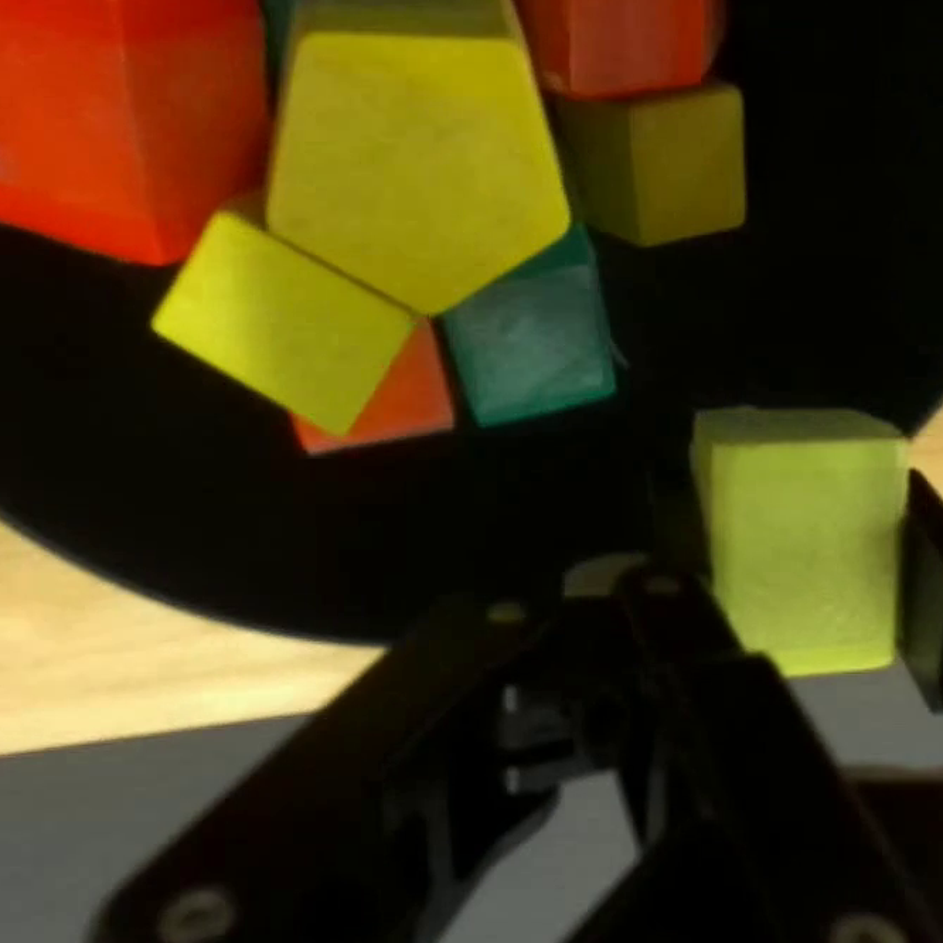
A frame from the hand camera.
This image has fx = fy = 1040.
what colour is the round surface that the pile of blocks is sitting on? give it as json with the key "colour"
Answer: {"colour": "black"}
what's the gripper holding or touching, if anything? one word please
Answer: block
Estimate the physical length of the small yellow block at <276, 322> from the picture. I need it in centimetres. Tell me briefly.
Answer: Roughly 3cm at its longest.
If I drew a straight line from the small yellow block at <276, 322> to the teal block at <541, 341>, how long would it be in centimetres? Tell me briefly.
Answer: My estimate is 5cm.
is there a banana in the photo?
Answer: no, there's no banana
